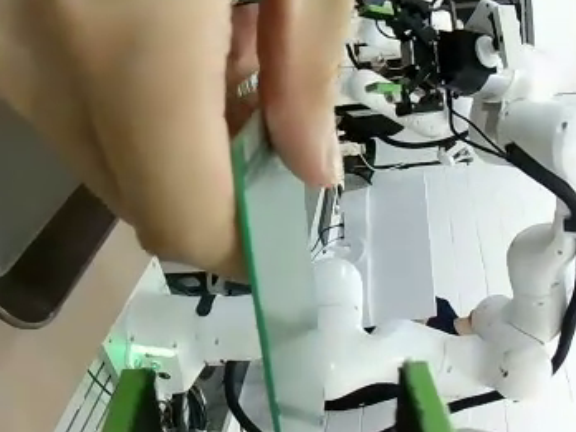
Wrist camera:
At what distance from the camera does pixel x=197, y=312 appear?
~38.0 inches.
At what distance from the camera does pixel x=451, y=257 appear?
~150.6 inches.
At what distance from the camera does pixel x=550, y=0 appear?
~211.2 inches.
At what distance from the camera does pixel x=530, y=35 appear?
~220.5 inches.
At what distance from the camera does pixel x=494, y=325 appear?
~36.9 inches.
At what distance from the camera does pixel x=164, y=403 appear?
~41.7 inches.
